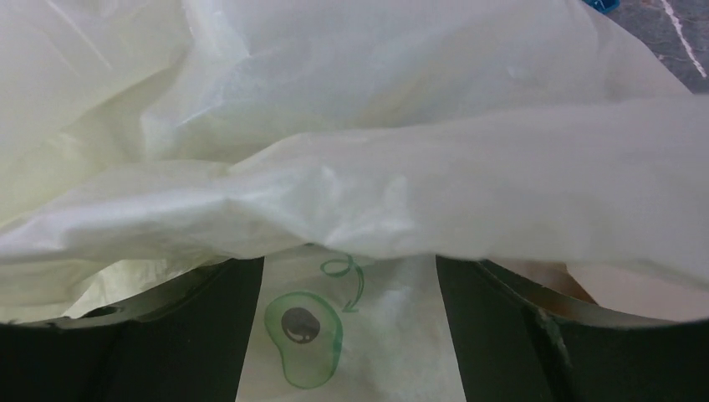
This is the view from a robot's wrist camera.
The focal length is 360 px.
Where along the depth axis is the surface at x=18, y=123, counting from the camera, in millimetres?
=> About 166 millimetres
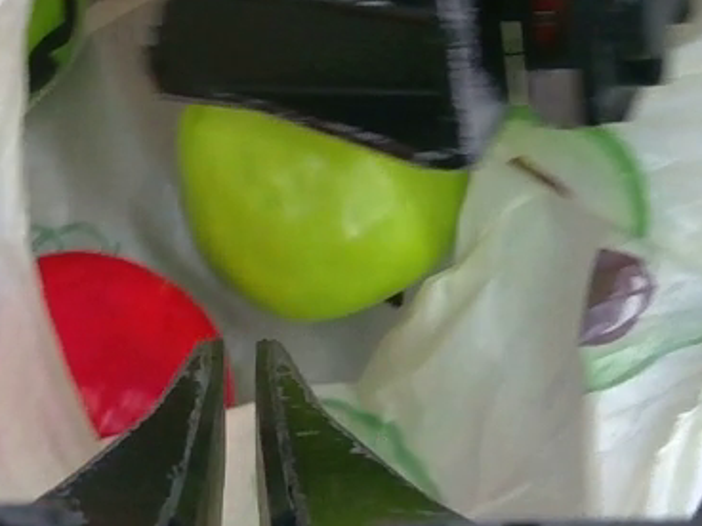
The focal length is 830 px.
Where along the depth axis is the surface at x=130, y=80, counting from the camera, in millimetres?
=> About 272 millimetres
